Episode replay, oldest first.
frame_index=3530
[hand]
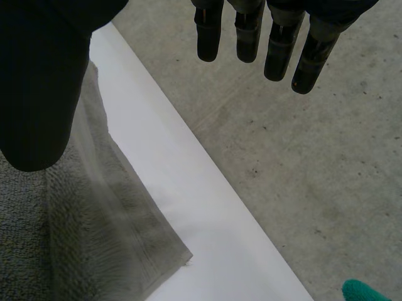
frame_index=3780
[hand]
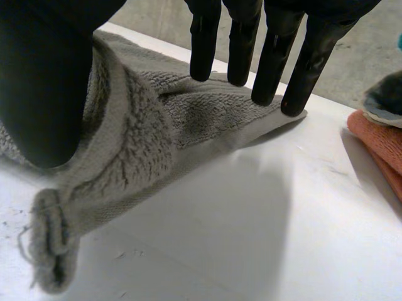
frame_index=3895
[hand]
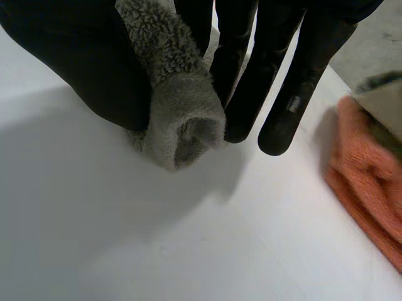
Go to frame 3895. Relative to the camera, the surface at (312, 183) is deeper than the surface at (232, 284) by 0.09 meters.
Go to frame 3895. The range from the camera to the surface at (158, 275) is 0.10 meters.
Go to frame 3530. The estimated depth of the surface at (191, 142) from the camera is 0.65 meters.
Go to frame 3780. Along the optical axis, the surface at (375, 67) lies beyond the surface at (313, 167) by 0.28 meters.
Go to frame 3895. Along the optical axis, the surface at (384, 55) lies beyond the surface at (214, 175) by 0.35 meters.
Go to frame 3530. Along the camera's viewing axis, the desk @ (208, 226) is 0.40 meters out.
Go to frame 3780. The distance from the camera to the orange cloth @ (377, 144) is 0.23 meters.
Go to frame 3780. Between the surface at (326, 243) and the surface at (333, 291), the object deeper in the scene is the surface at (326, 243).
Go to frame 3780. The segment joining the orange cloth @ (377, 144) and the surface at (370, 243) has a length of 0.12 meters.
